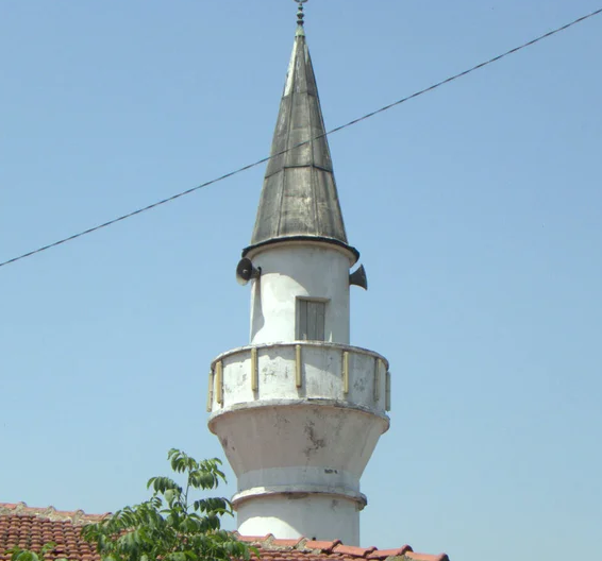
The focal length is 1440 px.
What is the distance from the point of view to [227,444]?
2258 centimetres

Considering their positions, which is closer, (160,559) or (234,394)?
(160,559)

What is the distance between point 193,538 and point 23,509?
5050mm

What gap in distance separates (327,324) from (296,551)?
5.53 metres

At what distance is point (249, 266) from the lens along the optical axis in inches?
921

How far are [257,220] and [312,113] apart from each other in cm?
223

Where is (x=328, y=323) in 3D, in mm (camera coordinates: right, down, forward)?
(434, 689, 22998)

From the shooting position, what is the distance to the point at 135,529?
14370mm

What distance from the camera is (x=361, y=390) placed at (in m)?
22.3

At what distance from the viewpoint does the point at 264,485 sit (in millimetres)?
21873

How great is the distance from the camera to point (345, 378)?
2204cm

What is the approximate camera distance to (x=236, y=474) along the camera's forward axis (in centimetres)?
2252

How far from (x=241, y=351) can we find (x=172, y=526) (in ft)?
26.7

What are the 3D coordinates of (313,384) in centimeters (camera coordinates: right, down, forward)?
(19, 158, 2192)

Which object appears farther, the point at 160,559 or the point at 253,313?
the point at 253,313

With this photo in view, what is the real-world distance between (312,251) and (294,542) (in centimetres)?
591

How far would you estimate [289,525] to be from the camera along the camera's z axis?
844 inches

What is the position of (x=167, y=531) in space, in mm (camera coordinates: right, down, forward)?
(-1355, 2554, 14603)

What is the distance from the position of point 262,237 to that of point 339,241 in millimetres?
1289

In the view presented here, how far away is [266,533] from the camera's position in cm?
2140
